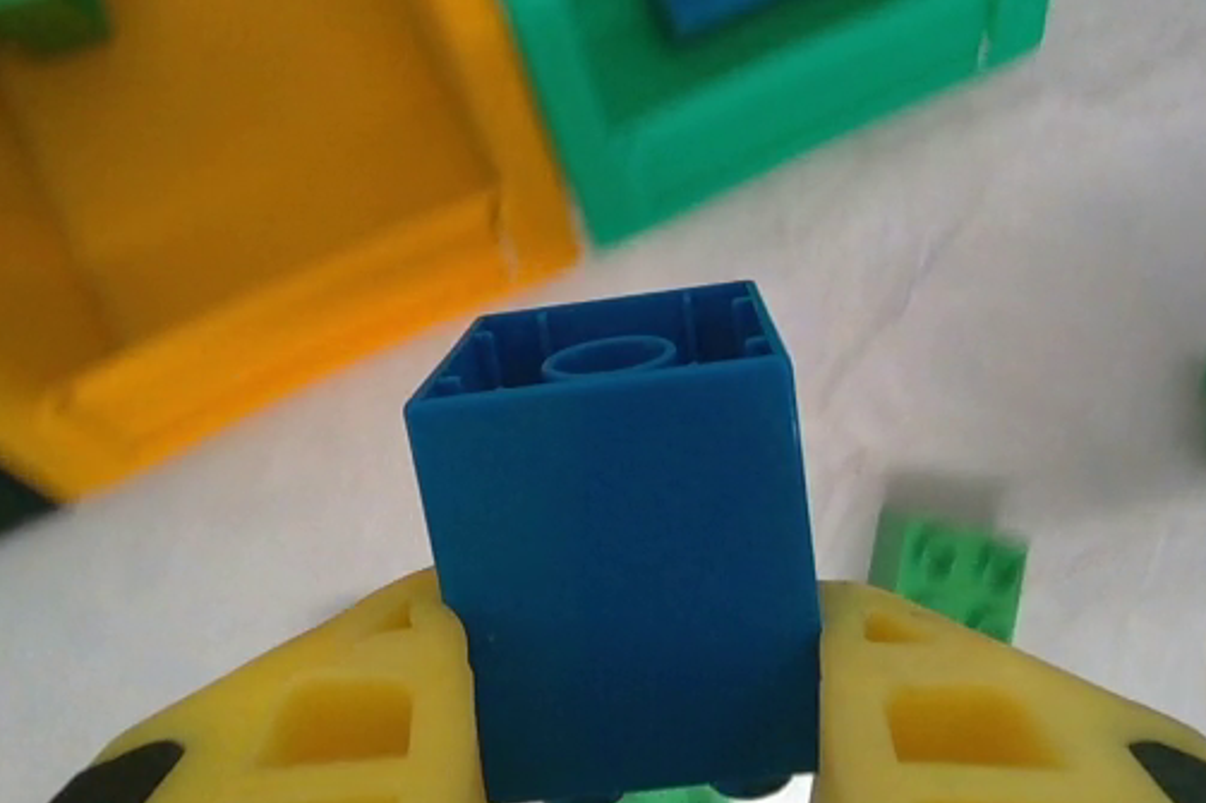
(1) The yellow-orange bin at (159, 224) stays where it is. Does the blue lego at (610, 475) need to be moved left or right to reach it?
Solution: Left
(2) From what you can see, is the blue lego at (610, 475) narrow enough to fit between fingers opened to 6 centimeters?
Solution: Yes
(3) If the blue lego at (610, 475) were slid to the yellow-orange bin at (159, 224), which way would it move in the image, down or up?
Solution: Up
(4) The yellow-orange bin at (159, 224) is the target. Does the blue lego at (610, 475) need to go farther from the camera or closer to it to reach it? Answer with one word.
Solution: Farther
